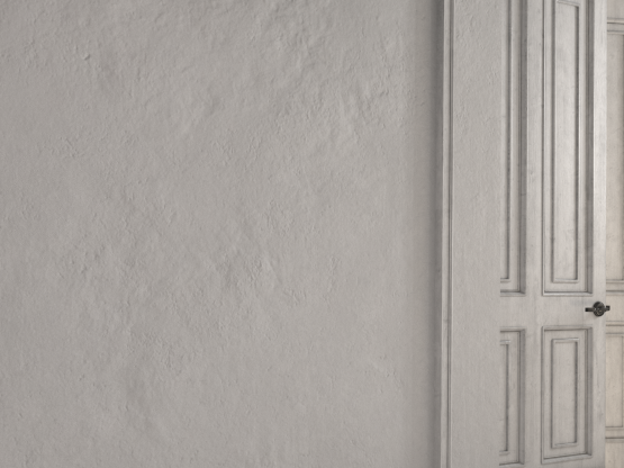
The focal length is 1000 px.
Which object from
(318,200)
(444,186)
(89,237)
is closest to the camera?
(89,237)

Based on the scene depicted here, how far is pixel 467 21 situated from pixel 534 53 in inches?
18.8

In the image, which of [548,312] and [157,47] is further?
[548,312]

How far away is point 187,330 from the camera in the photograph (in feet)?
13.0

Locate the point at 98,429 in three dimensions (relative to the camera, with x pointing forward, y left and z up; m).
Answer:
(3.77, 0.80, -0.73)

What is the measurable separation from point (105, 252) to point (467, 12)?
2150 millimetres

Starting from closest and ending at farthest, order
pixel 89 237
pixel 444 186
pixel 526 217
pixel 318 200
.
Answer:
pixel 89 237 → pixel 318 200 → pixel 444 186 → pixel 526 217

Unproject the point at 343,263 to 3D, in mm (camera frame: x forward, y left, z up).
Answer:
(4379, -139, -131)

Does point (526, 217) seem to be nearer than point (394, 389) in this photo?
No

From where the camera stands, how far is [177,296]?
396cm

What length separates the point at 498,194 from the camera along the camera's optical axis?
488 centimetres

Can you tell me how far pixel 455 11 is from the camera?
4.77m

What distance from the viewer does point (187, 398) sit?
396 cm

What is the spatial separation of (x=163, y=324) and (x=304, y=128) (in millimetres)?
1041

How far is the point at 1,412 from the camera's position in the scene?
3588 mm

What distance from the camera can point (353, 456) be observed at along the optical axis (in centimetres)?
437

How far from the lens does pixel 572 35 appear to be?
525cm

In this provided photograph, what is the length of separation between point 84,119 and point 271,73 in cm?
84

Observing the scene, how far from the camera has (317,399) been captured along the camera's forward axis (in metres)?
4.28

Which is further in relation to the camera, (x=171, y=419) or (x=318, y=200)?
(x=318, y=200)

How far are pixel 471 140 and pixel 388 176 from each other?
0.54 metres

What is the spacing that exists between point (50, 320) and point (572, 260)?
2.78 m

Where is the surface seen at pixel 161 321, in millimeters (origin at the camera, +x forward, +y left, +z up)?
(3919, 587, -341)
